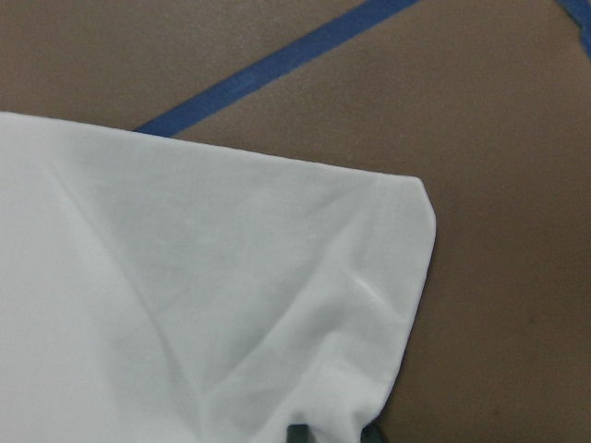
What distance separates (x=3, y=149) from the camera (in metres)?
0.18

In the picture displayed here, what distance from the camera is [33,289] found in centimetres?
17.4

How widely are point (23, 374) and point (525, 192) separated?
0.682 ft

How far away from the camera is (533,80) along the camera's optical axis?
0.16 meters

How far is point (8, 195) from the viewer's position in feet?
0.58

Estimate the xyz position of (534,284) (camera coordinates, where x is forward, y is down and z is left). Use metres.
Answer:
(0.152, 0.023, -0.085)

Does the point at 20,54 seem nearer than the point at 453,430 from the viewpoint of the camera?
No

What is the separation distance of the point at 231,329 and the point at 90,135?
0.10 metres

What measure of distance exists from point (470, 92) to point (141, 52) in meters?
0.13

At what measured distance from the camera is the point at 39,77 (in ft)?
0.59

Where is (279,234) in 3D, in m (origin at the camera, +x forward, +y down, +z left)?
(0.164, 0.006, 0.007)

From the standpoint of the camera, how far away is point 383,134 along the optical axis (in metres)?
0.16

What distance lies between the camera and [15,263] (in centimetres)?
17.6

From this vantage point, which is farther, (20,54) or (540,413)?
(20,54)

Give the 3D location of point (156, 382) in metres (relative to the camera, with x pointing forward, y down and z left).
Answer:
(0.165, 0.063, 0.054)

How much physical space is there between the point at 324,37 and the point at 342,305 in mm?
104

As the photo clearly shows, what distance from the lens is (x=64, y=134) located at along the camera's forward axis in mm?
177

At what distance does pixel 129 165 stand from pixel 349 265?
0.10 metres

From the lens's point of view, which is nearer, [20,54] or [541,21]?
[541,21]

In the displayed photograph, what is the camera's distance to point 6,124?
180 millimetres

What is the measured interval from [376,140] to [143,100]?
96 millimetres
